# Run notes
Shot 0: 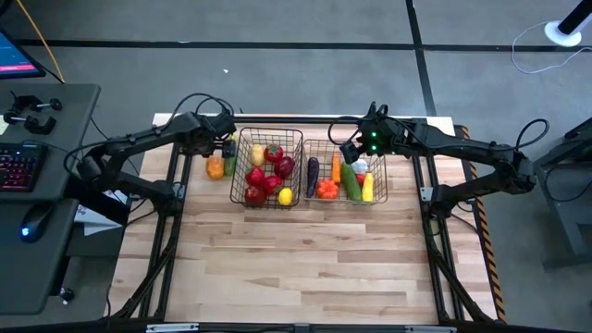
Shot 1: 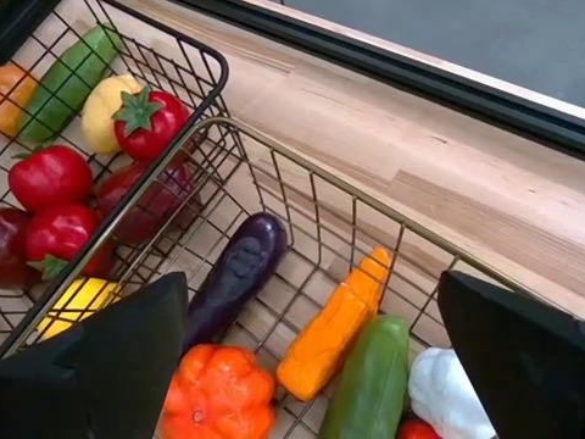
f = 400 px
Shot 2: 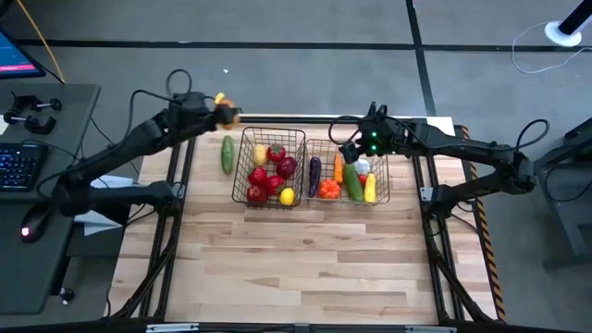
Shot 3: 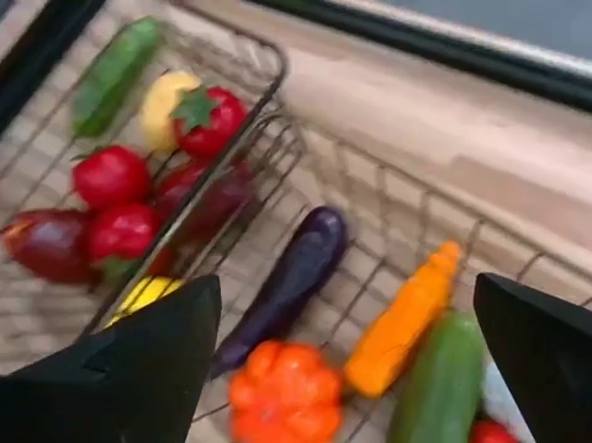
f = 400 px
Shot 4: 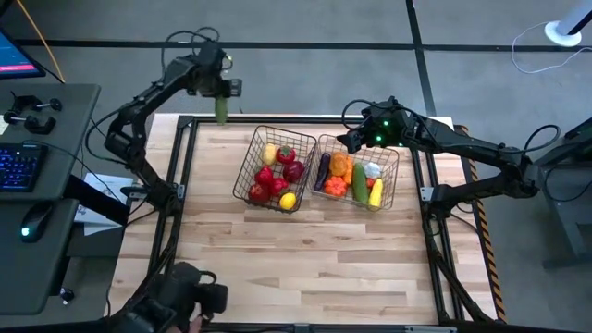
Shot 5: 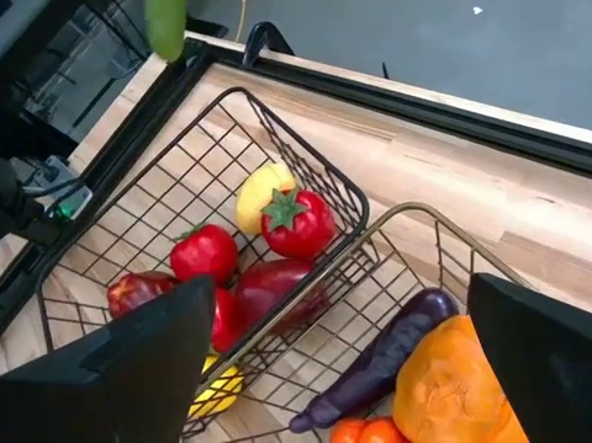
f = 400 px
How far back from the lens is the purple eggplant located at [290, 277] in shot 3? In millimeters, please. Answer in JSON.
{"result_mm": 306}

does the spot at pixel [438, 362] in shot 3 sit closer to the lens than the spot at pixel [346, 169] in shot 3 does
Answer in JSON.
{"result": true}

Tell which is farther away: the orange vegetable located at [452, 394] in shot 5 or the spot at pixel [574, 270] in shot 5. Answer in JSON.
{"result": "spot at pixel [574, 270] in shot 5"}

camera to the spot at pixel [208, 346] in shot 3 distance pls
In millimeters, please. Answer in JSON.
{"result_mm": 97}

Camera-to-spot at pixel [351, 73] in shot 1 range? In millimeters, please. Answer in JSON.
{"result_mm": 389}

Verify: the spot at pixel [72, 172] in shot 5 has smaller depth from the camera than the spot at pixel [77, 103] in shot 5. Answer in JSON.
{"result": true}

